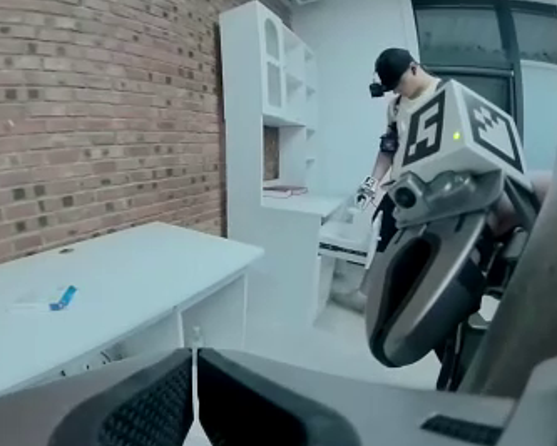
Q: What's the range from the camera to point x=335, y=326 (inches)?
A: 66in
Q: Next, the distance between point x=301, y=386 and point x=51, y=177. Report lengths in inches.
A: 40in
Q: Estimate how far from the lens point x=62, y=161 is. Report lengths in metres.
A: 0.69m
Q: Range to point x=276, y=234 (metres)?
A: 1.49m
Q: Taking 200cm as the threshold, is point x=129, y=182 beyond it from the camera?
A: Nope
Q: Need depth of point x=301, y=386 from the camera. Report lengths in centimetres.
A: 8cm
